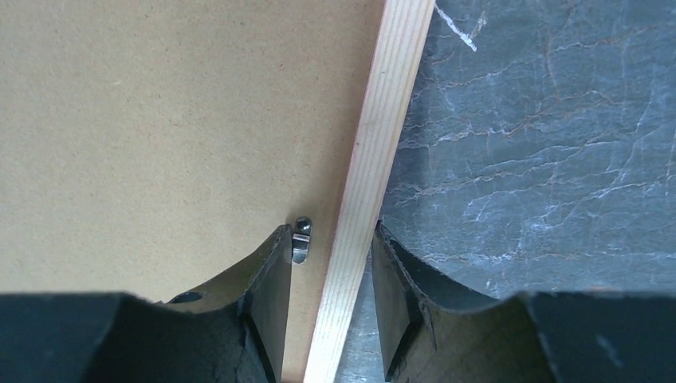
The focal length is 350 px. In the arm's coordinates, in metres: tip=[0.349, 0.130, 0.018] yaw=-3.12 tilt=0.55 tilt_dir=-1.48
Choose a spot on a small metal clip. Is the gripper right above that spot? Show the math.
Small metal clip: at (304, 223)
Going straight down, the gripper lands at: (332, 231)
Error right in the picture ≈ -0.013 m
Error up in the picture ≈ 0.001 m
Picture right, in the arm's axes = (cos(yaw), sin(yaw)) = (cos(-3.12), sin(-3.12)) = (-1.000, -0.022)
Picture up, in the arm's axes = (-sin(yaw), cos(yaw)) = (0.022, -1.000)
Move = error right * picture right + error up * picture up = -0.013 * (-1.000, -0.022) + 0.001 * (0.022, -1.000) = (0.013, -0.001) m
New position = tip + move = (0.349, 0.130) + (0.013, -0.001) = (0.362, 0.129) m
Distance to move = sqrt(0.013^2 + (-0.001)^2) = 0.013 m
Lined up (within 0.02 m)? 0.013 < 0.02, so yes
